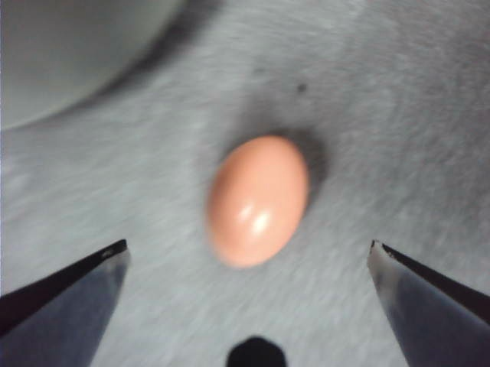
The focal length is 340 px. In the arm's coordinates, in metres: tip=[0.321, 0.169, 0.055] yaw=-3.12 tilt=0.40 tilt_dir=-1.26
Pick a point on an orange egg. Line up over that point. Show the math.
Orange egg: at (257, 199)
Spot straight below the gripper: (253, 244)
Error right in the picture: about 0.001 m
Error up in the picture: about 0.019 m
Picture right, in the arm's axes = (cos(yaw), sin(yaw)) = (cos(-3.12), sin(-3.12)) = (-1.000, -0.022)
Picture up, in the arm's axes = (-sin(yaw), cos(yaw)) = (0.022, -1.000)
Move = error right * picture right + error up * picture up = 0.001 * (-1.000, -0.022) + 0.019 * (0.022, -1.000) = (-0.001, -0.019) m
Target = tip + move = (0.321, 0.169) + (-0.001, -0.019) = (0.320, 0.150) m
Length of the move = sqrt((-0.001)^2 + (-0.019)^2) = 0.019 m
Lined up before the move (within 0.02 m)? 0.019 < 0.02, so yes
